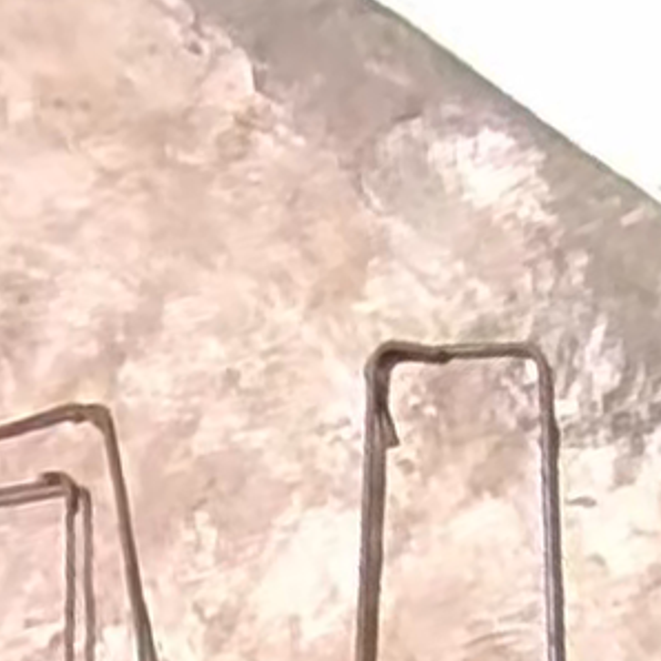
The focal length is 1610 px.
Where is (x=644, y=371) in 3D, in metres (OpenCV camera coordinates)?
(0.152, 0.020, 0.779)

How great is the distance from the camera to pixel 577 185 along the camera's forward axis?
82.8cm

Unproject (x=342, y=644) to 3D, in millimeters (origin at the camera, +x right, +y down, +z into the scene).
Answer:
(6, 147, 745)

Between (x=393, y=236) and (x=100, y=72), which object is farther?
(x=100, y=72)

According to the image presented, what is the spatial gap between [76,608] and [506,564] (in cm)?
21.0

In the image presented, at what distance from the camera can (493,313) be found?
0.813 metres

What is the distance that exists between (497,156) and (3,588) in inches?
13.24

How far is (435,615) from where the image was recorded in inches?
29.28

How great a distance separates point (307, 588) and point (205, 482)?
3.13 inches

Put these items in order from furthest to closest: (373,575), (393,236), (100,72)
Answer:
(100,72) > (393,236) > (373,575)

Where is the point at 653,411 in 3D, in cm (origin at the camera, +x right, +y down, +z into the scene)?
(15.5, 3.9, 77.1)

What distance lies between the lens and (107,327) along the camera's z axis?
2.828ft

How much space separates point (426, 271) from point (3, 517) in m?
0.250

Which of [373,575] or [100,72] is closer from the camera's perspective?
[373,575]

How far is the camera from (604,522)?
753mm

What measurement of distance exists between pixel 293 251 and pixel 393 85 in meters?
0.110

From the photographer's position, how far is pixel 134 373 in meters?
0.838

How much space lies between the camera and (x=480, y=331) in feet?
2.662

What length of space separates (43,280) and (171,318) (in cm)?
8.6

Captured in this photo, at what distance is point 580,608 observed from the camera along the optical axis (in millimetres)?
734

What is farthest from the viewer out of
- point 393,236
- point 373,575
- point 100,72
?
point 100,72

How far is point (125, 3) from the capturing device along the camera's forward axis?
96.3 centimetres

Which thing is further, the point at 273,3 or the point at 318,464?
the point at 273,3
